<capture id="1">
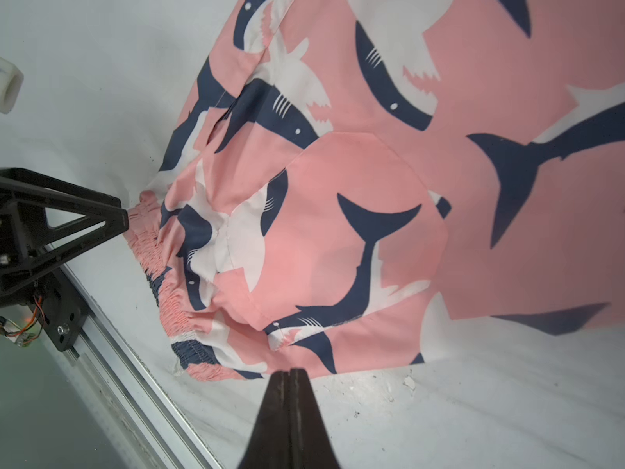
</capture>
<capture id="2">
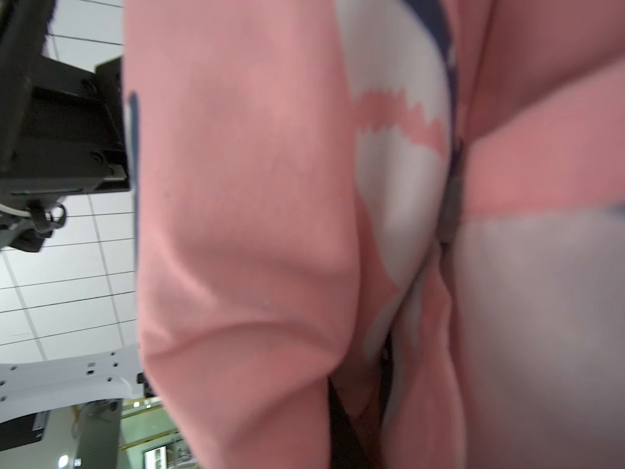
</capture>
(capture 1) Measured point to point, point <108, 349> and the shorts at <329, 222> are 292 millimeters apart.
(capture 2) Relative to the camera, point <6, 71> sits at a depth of 70 millimeters.
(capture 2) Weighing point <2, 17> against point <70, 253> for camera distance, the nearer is point <2, 17>.
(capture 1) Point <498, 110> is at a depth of 168 millimeters.
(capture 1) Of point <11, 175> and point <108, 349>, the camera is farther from point <108, 349>.
